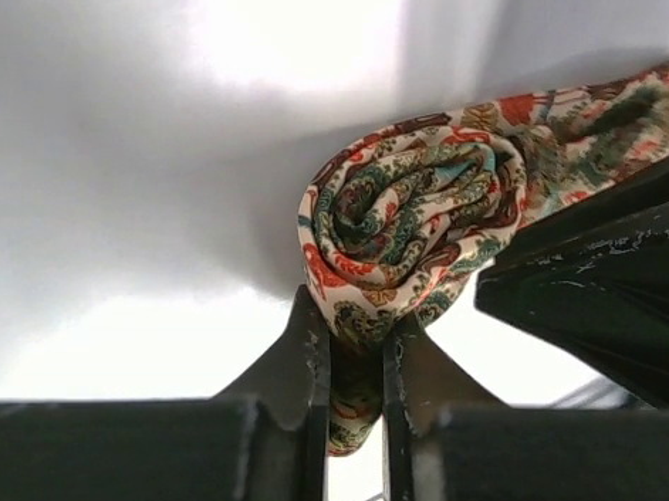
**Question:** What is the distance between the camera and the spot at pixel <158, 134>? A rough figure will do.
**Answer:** 12cm.

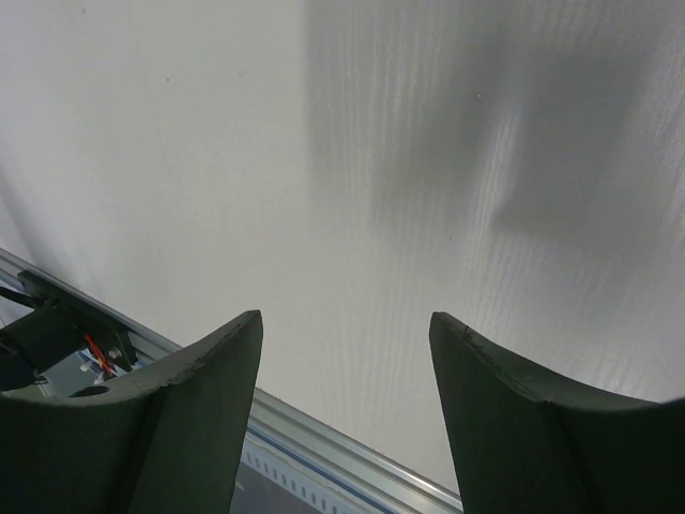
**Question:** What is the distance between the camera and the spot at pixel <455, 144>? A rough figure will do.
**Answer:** 16cm.

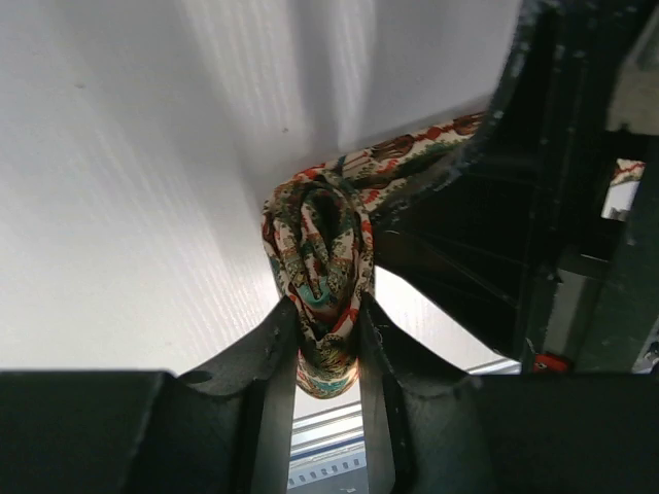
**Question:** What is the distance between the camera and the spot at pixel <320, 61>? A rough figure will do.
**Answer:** 14cm.

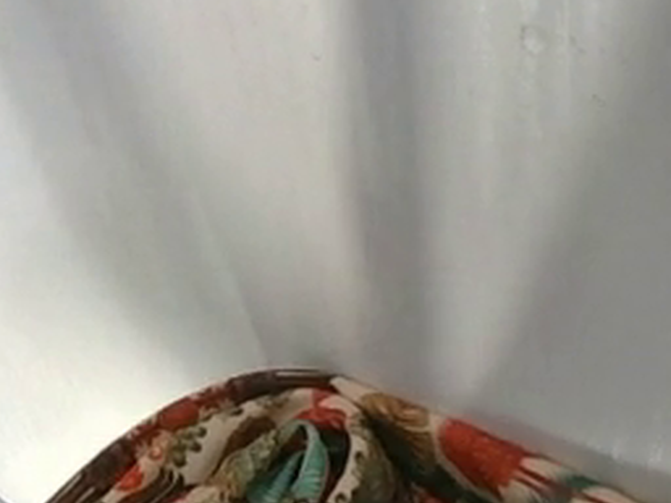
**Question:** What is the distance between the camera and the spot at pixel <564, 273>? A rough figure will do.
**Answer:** 12cm.

